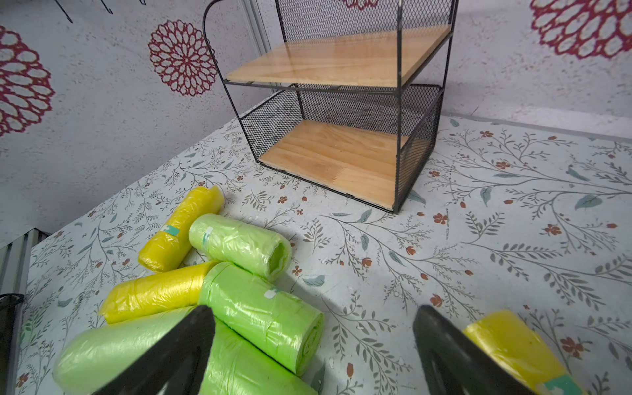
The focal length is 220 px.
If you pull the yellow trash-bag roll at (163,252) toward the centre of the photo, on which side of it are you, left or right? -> right
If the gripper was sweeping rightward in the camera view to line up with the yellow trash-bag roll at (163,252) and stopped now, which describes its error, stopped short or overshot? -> overshot
